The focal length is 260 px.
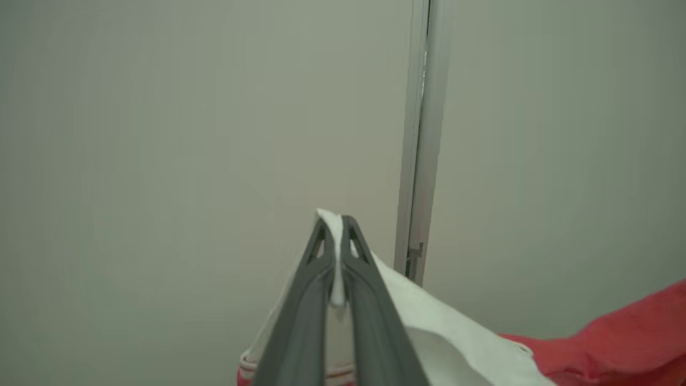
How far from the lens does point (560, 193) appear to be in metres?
0.631

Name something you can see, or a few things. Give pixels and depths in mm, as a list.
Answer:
- upright metal strip (420,133): 509 mm

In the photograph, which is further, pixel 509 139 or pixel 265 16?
pixel 509 139

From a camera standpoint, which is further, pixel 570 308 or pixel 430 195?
pixel 570 308

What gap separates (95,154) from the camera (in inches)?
15.18

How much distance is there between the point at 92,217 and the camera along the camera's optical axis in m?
0.409

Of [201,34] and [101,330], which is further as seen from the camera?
[101,330]

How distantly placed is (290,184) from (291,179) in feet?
0.033

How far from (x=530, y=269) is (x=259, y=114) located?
754mm

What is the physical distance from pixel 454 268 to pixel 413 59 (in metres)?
0.464

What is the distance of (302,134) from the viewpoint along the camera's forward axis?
1.492 feet

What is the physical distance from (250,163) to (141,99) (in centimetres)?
18.1

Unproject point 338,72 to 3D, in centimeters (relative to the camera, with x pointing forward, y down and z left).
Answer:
(43.6, -22.0, 0.9)

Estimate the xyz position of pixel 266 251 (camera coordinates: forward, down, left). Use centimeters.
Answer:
(49.9, 9.2, 14.9)

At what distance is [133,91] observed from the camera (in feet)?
1.234

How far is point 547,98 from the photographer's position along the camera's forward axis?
54.2 centimetres

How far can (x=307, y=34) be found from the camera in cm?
40.6

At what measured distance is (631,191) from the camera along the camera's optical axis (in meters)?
0.611
